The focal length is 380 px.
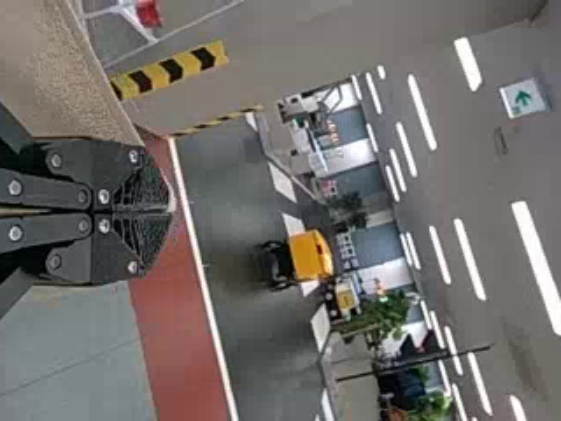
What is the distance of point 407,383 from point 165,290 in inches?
465.49

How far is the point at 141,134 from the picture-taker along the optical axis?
8.563 ft

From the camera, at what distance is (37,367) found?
54.97 inches

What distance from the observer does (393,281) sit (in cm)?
1438.8

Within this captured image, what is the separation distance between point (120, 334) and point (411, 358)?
4995 millimetres

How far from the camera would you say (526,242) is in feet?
11.175

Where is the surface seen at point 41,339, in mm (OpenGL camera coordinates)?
(-881, -476, -1439)

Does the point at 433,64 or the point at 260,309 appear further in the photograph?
the point at 433,64

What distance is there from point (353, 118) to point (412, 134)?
7.164 metres

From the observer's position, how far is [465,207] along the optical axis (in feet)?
17.069

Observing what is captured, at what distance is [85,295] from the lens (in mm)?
1716

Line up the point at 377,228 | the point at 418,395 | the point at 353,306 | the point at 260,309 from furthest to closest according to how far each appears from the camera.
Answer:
the point at 377,228, the point at 418,395, the point at 353,306, the point at 260,309

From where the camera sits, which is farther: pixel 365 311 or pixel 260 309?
pixel 365 311

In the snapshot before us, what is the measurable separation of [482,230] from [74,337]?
465.6cm

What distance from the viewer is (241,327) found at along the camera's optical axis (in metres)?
3.357

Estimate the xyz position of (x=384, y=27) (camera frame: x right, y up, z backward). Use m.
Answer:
(0.592, 1.038, -2.116)

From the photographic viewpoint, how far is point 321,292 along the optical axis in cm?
806.7

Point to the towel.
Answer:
(53, 71)
